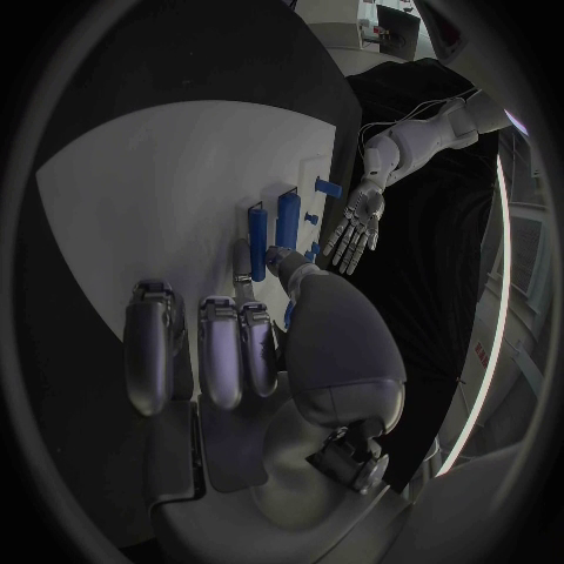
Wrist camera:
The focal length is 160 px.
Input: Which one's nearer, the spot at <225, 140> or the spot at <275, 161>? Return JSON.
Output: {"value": "spot at <225, 140>"}
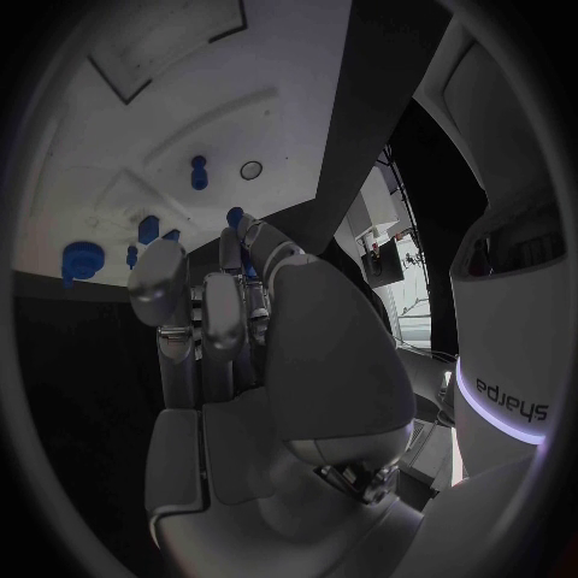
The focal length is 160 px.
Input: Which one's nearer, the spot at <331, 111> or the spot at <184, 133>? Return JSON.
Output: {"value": "spot at <184, 133>"}
